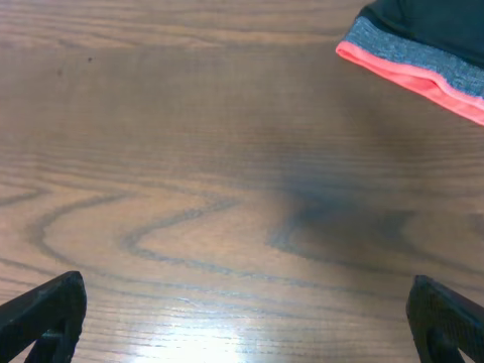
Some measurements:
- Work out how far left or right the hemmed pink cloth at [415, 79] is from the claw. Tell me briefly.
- Probably 16.7 centimetres to the right.
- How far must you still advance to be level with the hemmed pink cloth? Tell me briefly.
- 26.4 centimetres forward.
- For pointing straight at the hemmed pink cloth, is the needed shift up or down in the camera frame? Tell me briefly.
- Needs to go up.
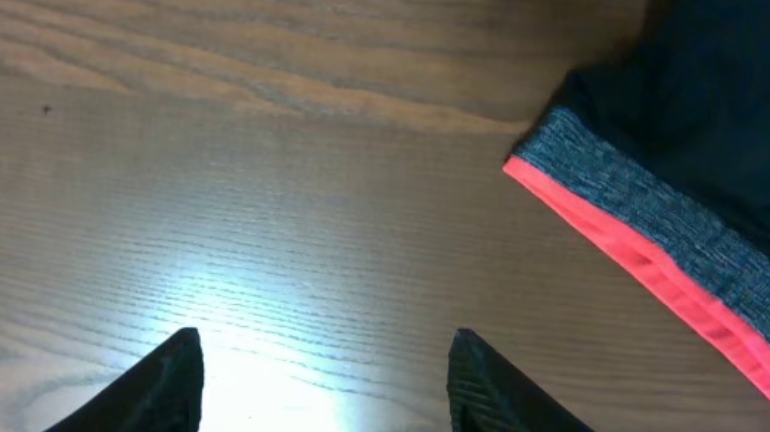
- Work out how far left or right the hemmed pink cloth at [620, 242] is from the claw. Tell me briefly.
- Probably 16.9 centimetres to the right.
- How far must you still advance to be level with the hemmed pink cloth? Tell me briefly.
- 16.7 centimetres forward.
